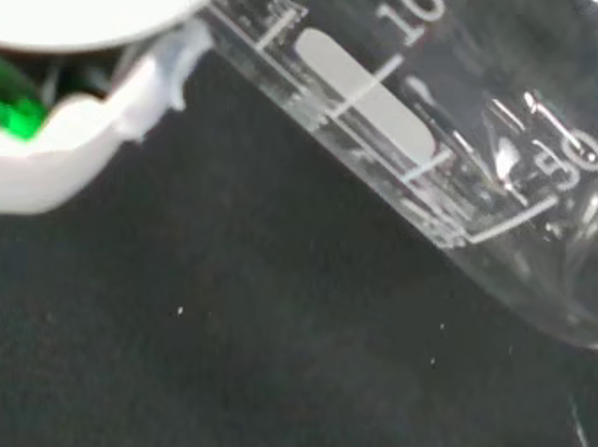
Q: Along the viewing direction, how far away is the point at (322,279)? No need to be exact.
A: approximately 236 millimetres
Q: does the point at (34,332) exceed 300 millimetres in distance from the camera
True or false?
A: false
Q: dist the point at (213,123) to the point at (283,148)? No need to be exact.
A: approximately 16 millimetres
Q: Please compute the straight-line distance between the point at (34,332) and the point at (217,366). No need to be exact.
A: approximately 39 millimetres
